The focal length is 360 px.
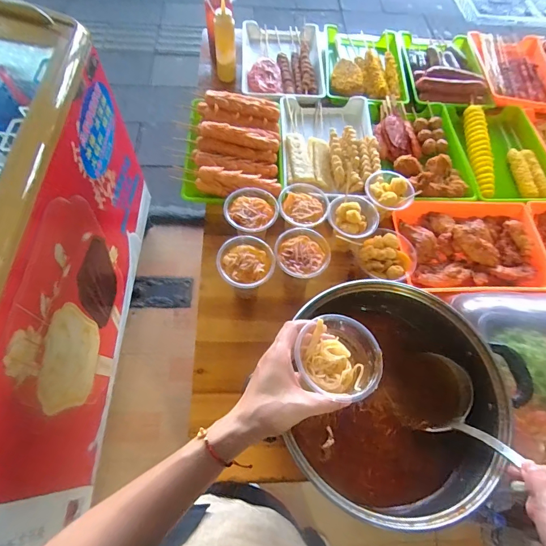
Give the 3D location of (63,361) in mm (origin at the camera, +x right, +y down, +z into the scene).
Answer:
(-549, 232, 944)

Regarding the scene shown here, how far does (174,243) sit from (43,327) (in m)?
0.918

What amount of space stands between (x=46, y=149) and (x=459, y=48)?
1141 mm

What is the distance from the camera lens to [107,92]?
1075mm

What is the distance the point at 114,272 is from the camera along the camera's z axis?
123.8 cm

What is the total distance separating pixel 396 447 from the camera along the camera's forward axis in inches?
19.97

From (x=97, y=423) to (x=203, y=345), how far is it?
708 millimetres

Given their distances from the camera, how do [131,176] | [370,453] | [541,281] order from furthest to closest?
[131,176]
[541,281]
[370,453]

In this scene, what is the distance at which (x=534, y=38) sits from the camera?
1.112 m

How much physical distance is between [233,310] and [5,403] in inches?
19.03

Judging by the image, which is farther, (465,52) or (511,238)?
(465,52)

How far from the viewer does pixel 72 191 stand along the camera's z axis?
3.028 feet

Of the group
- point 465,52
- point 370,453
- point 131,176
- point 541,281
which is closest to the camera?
point 370,453

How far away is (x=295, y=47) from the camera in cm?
103.5

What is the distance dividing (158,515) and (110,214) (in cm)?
107.0

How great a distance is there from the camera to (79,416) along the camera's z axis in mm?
1002

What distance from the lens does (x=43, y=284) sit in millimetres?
800

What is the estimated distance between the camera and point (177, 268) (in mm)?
1710

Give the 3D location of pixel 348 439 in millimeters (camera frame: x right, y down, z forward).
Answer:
(108, 237, 513)

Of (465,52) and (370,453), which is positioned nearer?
(370,453)

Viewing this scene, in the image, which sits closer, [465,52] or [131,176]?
[465,52]

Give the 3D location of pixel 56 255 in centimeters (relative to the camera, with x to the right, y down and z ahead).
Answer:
(-50.7, -4.0, 84.5)

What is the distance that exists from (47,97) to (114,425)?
1012 mm
